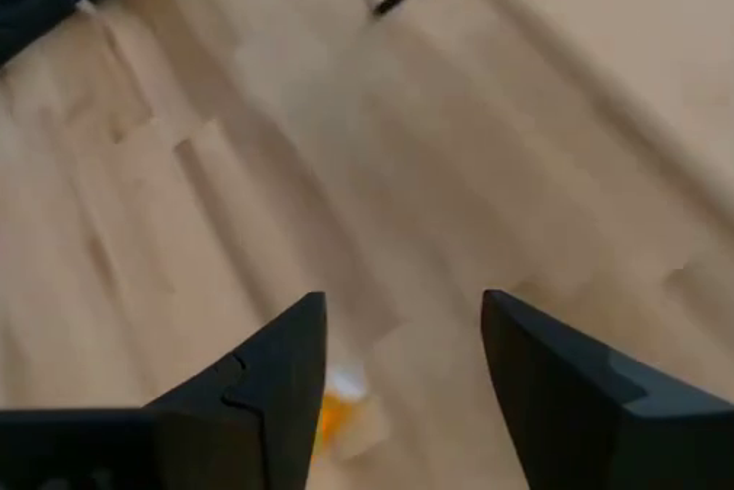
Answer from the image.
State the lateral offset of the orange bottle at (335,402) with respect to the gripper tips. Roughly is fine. Left by 3 cm
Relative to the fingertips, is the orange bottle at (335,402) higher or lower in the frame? Lower
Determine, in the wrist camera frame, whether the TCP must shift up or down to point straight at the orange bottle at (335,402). Down
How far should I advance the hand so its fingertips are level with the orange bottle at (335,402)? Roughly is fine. Around 14 cm
